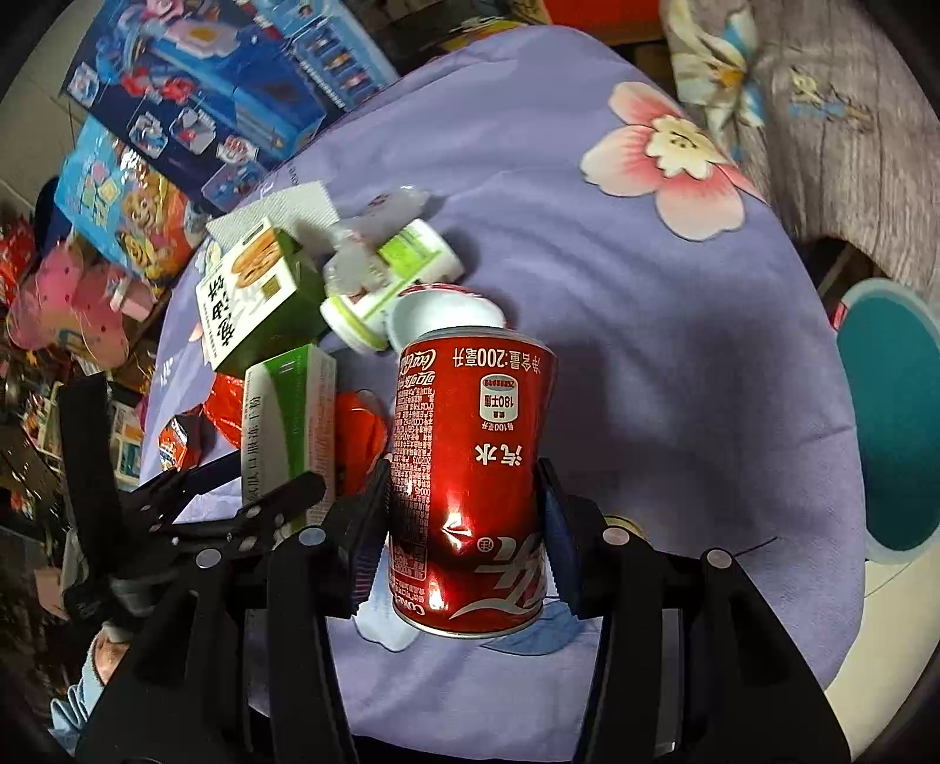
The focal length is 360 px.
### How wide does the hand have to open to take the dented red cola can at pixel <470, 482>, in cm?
4.2

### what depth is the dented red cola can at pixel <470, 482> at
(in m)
0.093

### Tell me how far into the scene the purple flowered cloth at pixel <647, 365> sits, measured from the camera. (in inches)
6.5

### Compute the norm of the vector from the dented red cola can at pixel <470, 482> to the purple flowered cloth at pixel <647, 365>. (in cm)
11.9

